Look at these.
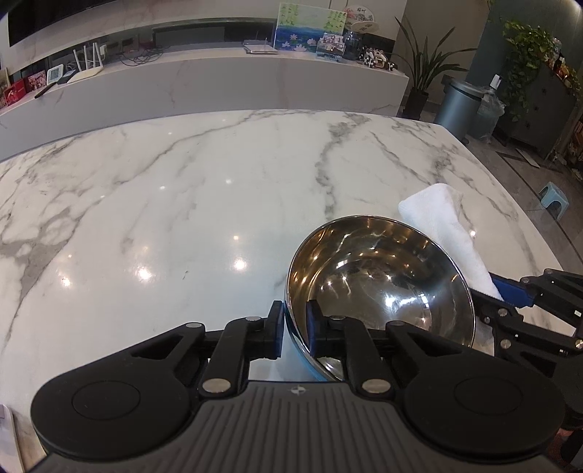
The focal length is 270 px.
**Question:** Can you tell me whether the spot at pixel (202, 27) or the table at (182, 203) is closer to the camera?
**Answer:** The table at (182, 203)

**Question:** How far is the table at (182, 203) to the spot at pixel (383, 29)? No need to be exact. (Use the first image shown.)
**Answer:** 67 in

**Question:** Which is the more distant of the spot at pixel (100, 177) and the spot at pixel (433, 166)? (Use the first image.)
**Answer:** The spot at pixel (433, 166)

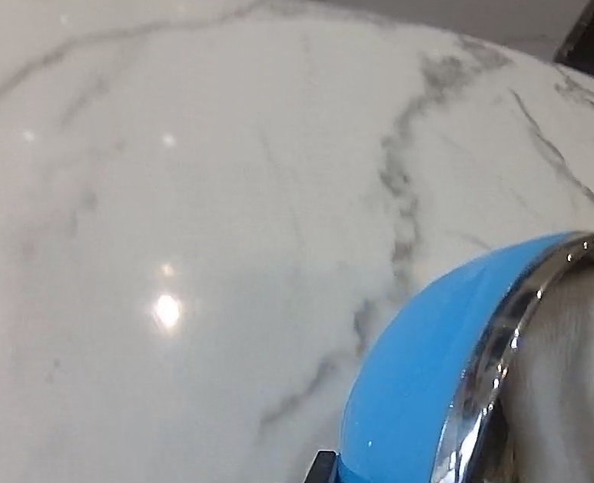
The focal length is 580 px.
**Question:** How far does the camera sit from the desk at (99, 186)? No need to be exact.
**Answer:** 10 in

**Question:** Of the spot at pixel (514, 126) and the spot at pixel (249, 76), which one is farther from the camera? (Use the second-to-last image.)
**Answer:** The spot at pixel (514, 126)

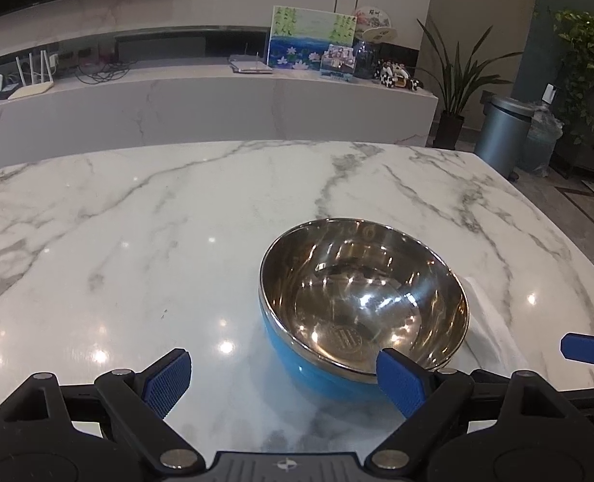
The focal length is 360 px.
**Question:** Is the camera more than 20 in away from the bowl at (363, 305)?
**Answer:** No

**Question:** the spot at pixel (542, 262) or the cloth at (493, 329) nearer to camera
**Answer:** The cloth at (493, 329)

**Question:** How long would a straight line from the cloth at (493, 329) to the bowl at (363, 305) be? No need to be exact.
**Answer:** 6 in

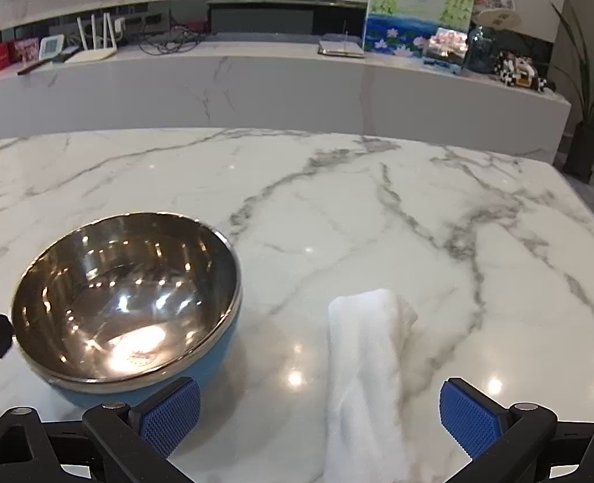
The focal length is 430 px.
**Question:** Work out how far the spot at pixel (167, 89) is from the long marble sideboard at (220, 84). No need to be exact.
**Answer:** 8 in

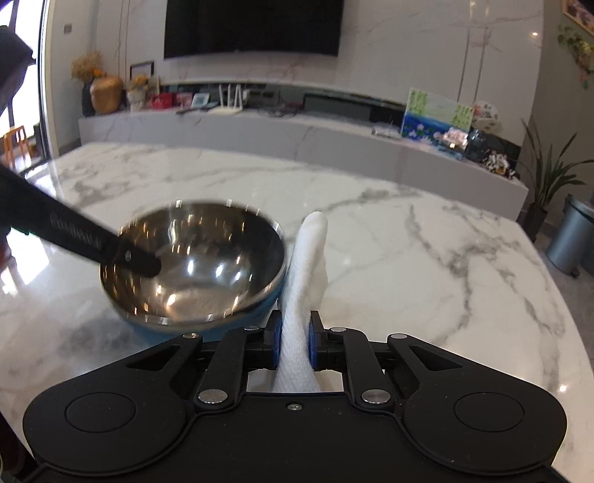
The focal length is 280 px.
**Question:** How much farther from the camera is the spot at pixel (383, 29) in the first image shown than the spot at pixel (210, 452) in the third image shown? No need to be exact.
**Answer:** 41 in

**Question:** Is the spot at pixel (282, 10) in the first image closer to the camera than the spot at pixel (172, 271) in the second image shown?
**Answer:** No

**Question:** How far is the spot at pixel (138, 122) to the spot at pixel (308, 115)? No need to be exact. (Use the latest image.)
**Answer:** 47 in

